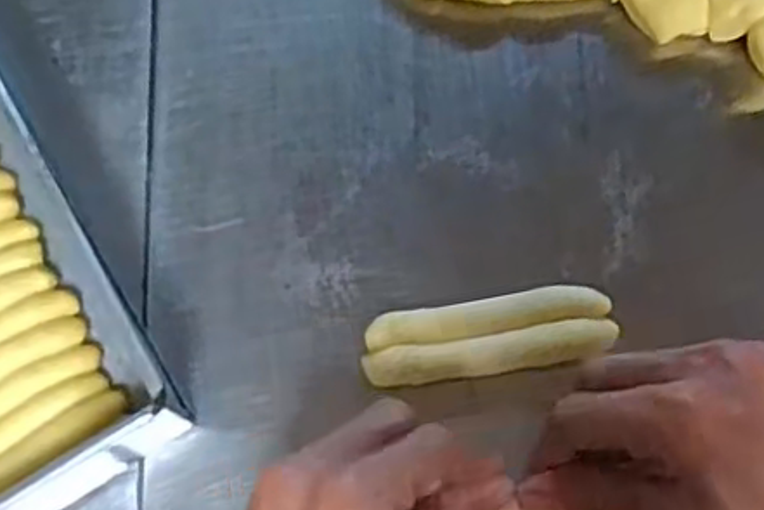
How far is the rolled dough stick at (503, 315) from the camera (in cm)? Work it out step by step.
Opposite edges: (364, 335), (607, 298)
Real size: about 10.4 cm
Size in pixels = sqrt((607 - 364)^2 + (335 - 298)^2) = 246 px
Focal length: about 980 px
Depth = focal length * real size / size in pixels = 980 * 10.4 / 246 = 41.4 cm
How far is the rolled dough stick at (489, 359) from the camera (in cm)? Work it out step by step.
Opposite edges: (364, 374), (619, 336)
Real size: about 10.8 cm
Size in pixels = sqrt((619 - 364)^2 + (374 - 336)^2) = 258 px
Depth = focal length * real size / size in pixels = 980 * 10.8 / 258 = 41.0 cm
